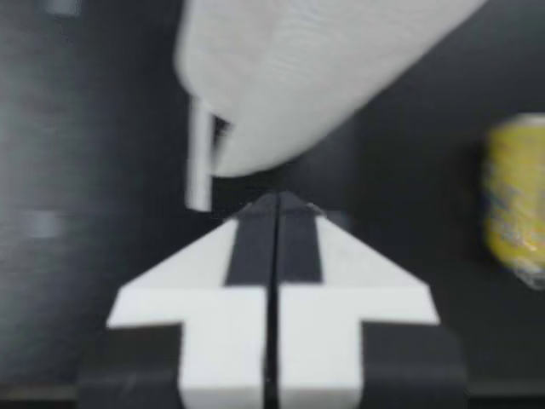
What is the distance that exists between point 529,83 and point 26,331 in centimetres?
45.8

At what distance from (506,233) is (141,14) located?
32.5 cm

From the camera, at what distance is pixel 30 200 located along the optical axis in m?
0.378

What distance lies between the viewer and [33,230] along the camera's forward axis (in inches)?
14.78

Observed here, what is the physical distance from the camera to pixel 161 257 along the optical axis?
0.392 m

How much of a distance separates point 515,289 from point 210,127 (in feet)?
0.944

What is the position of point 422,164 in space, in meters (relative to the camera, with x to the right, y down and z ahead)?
(0.127, -0.040, 0.452)

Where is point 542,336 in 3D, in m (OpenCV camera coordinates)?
(0.231, 0.106, 0.459)

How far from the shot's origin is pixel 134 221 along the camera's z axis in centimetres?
39.2

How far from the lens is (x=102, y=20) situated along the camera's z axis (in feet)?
1.338

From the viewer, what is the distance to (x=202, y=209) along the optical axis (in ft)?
1.325

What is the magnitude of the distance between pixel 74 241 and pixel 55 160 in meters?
0.060

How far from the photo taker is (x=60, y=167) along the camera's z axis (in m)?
0.385

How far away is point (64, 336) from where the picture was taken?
37.0cm

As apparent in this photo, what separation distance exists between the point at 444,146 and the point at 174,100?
0.227 m

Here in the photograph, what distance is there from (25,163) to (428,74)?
33.1 cm

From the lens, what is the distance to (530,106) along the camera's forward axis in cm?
48.3

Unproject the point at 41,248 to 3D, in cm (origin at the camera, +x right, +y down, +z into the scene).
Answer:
(-15.8, 2.5, 37.5)
